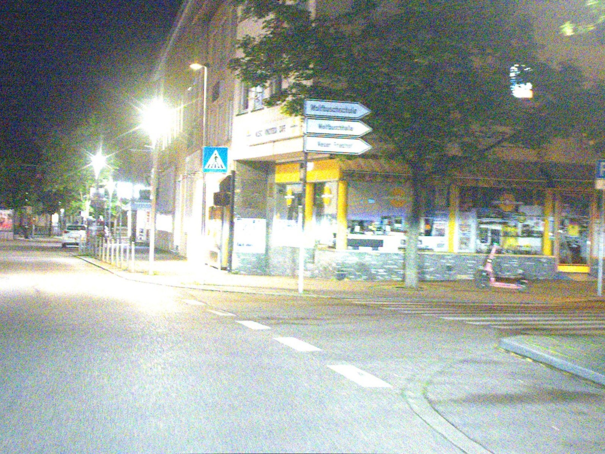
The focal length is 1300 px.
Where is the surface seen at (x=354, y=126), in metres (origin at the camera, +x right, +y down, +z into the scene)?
(1.06, -2.05, 26.64)

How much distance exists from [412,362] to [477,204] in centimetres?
2147

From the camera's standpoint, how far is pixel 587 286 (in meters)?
30.9

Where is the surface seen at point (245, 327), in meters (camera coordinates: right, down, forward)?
(-0.74, 1.31, 16.99)

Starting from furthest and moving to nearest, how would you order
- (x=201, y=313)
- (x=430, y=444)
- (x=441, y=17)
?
(x=441, y=17), (x=201, y=313), (x=430, y=444)

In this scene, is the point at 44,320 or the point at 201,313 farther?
the point at 201,313

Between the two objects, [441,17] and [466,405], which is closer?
[466,405]

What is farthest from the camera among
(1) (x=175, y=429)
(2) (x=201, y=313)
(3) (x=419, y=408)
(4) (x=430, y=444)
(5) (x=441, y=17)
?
(5) (x=441, y=17)

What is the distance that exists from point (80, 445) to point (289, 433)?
143 centimetres

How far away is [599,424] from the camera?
9.23m

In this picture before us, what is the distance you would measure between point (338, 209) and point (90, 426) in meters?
25.0

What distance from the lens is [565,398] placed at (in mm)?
10656

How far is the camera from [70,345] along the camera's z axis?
47.1 feet

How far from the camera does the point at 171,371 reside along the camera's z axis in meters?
11.9

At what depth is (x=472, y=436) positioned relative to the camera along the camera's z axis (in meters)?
8.59

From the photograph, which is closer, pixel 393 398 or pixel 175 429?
pixel 175 429

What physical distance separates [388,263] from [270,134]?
210 inches

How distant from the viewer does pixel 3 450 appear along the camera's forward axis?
26.6ft

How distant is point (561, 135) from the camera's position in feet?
92.4

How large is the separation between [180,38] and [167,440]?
2303 inches

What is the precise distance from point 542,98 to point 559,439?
23.2 m

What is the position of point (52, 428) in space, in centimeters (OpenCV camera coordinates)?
(-172, 138, 890)

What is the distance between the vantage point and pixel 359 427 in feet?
29.5
